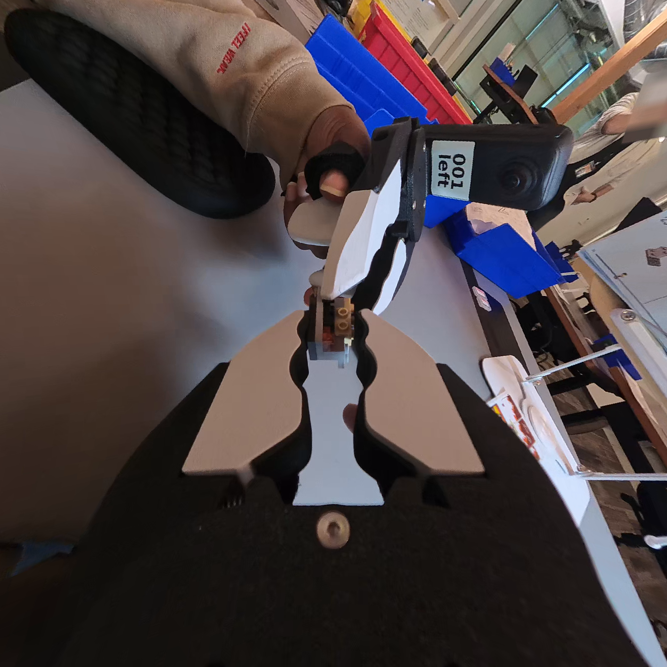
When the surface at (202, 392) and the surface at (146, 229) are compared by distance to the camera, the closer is the surface at (202, 392).
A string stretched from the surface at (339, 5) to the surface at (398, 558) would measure 121 centimeters.
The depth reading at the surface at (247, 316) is 20 centimeters.
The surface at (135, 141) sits 19 centimeters from the camera.
